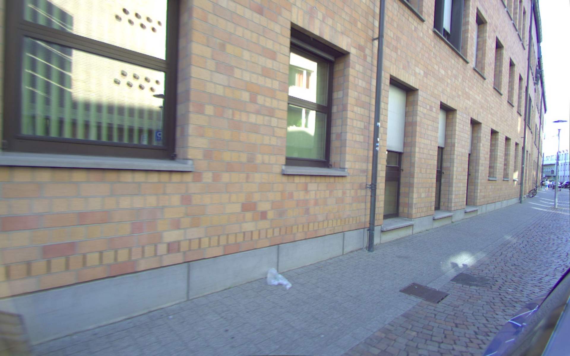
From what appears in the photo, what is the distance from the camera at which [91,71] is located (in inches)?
120

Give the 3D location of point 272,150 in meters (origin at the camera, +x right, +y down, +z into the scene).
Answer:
(-0.12, -0.33, 4.07)

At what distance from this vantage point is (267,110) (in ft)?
13.1

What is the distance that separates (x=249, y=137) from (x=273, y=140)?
0.41m

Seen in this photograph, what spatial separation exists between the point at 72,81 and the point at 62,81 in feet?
0.30

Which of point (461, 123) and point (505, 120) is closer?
point (461, 123)

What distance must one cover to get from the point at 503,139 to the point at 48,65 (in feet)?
54.3

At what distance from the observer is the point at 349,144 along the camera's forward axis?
537cm

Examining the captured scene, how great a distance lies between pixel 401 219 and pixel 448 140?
4.05 metres

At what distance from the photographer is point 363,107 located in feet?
18.4

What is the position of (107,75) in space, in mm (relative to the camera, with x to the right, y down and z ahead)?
(-1875, -1028, 3186)

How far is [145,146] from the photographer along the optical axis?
3295 millimetres

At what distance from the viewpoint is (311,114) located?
17.8ft

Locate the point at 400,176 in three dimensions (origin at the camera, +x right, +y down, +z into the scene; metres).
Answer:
(3.07, 0.06, 7.55)

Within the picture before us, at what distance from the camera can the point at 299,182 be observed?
4.49m

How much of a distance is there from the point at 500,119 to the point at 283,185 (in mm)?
13331

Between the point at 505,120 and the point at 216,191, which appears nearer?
the point at 216,191

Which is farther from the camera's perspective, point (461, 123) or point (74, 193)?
point (461, 123)

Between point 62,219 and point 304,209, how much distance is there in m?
3.05

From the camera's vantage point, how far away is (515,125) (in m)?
15.6

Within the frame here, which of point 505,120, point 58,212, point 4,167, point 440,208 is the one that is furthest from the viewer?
point 505,120

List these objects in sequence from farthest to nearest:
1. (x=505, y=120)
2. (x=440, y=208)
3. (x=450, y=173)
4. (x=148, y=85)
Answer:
(x=505, y=120) > (x=450, y=173) > (x=440, y=208) > (x=148, y=85)

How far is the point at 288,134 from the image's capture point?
4255 millimetres
